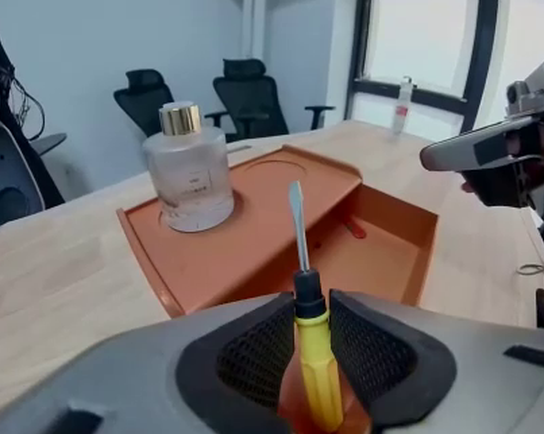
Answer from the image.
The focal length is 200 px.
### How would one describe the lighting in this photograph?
Bright, with strong light from the window.

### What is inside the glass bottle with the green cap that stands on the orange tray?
The bottle's cap is gold, not green; it appears to hold clear liquid.

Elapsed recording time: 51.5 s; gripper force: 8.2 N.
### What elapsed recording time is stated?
51.5 s

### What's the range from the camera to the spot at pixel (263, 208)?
19.7 cm

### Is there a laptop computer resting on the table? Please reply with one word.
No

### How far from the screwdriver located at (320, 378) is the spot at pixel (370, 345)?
5.2 cm

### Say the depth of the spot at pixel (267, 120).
138.8 cm

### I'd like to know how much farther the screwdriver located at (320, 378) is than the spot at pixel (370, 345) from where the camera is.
3.0 cm

